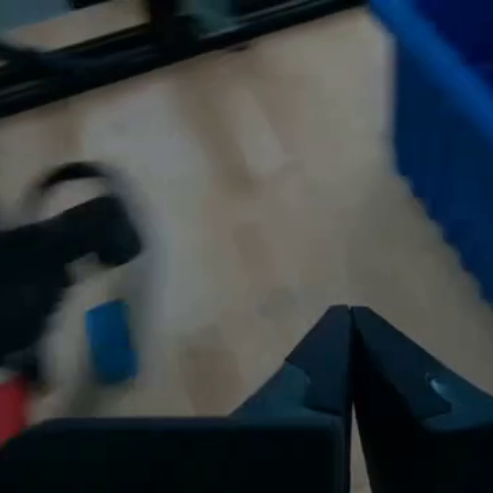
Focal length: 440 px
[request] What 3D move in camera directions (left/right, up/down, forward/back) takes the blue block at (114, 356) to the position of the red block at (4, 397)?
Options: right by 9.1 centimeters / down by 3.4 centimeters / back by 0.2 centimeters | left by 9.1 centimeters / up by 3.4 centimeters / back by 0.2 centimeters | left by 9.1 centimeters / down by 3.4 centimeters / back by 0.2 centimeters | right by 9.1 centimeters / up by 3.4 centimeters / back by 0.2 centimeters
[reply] left by 9.1 centimeters / down by 3.4 centimeters / back by 0.2 centimeters
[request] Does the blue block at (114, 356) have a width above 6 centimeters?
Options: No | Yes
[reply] No
